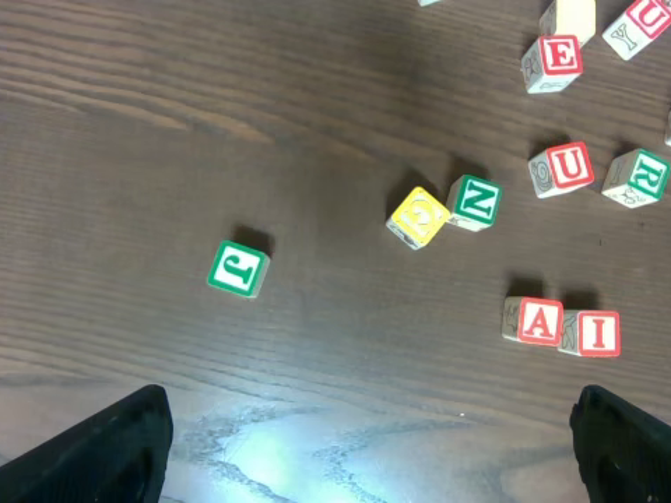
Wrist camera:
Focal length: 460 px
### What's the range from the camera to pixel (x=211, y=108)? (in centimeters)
33.7

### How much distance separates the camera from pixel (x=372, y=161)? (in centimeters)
33.5

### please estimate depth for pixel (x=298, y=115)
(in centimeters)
33.8

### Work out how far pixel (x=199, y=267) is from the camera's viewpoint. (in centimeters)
32.6

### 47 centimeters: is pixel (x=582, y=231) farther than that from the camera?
No

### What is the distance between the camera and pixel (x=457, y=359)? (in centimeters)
32.2

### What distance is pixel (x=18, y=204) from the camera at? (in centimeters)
32.8

